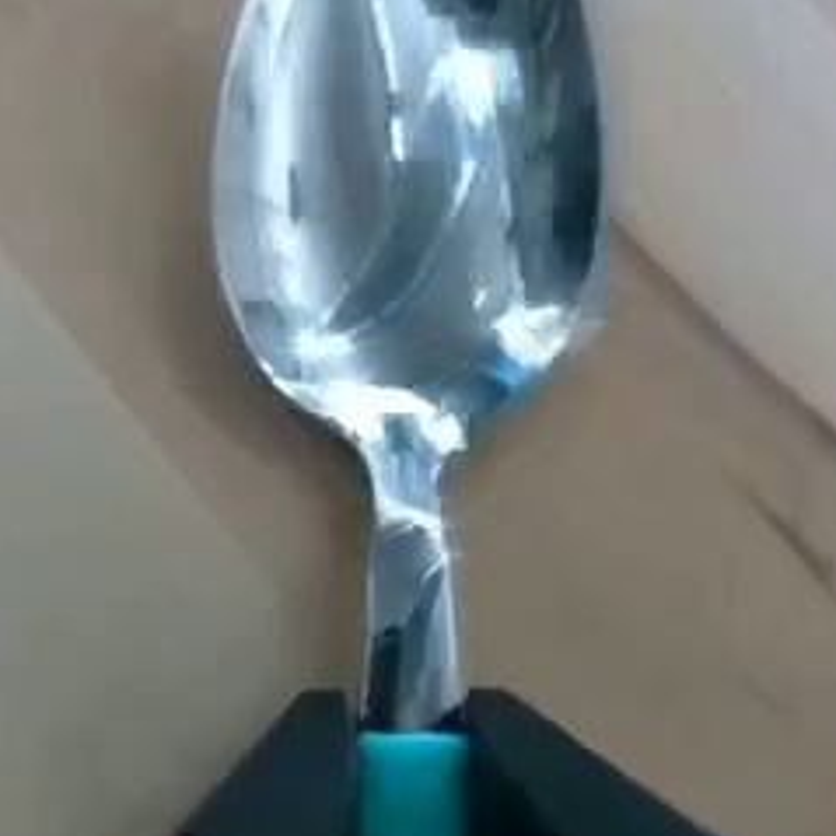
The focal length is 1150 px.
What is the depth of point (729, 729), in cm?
11.0
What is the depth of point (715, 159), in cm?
11.6
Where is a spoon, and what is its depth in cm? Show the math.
Position in the image: (411, 110)
Opposite edges: (243, 334), (585, 334)
Size in pixels = 585 - 243 = 342 px
Actual size ≈ 3.3 cm
Distance = focal length * actual size / size in pixels = 1150 * 3.3 / 342 = 11.1 cm
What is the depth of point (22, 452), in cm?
10.6
